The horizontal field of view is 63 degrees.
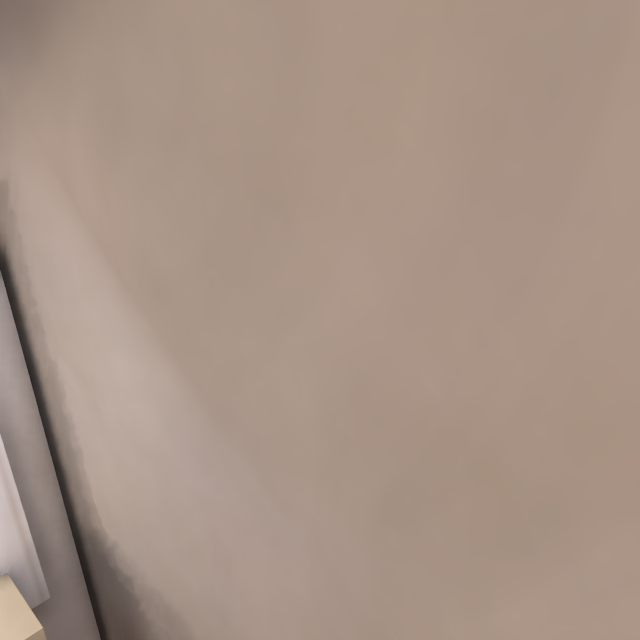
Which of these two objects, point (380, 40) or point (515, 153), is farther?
point (380, 40)

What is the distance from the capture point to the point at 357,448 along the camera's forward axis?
1.285 feet

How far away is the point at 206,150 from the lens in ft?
1.355

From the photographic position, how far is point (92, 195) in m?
0.573

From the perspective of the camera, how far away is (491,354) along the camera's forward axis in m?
0.291

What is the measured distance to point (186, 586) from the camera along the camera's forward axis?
2.365ft

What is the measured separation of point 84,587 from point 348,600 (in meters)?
0.867

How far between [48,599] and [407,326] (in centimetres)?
106.9

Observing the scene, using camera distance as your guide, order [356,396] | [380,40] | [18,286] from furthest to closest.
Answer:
[18,286]
[356,396]
[380,40]

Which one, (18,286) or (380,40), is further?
(18,286)

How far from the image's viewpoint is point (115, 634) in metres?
1.083

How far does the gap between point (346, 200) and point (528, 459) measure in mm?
186

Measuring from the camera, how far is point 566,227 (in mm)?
244

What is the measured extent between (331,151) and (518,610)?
0.310m

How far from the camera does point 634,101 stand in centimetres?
21.3

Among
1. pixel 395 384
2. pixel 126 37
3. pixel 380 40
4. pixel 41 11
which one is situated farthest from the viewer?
pixel 41 11

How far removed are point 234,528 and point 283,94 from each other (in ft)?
1.449

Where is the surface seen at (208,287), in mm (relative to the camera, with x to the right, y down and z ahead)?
(-99, -29, 468)

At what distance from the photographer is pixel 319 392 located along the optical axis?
0.403 metres

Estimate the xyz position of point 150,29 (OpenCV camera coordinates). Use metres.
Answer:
(-0.134, -0.230, 0.418)

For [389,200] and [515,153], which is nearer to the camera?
[515,153]

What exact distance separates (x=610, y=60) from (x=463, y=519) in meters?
0.267

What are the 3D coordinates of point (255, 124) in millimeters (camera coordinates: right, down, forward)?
(-45, -136, 367)
